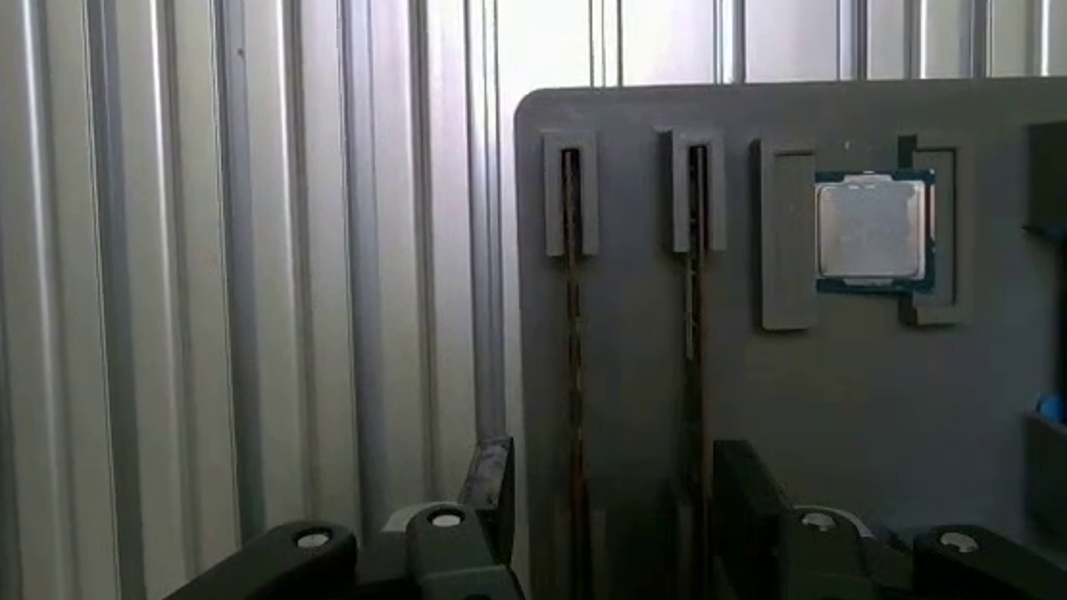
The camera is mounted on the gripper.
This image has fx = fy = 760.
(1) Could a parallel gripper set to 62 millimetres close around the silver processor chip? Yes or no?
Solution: yes
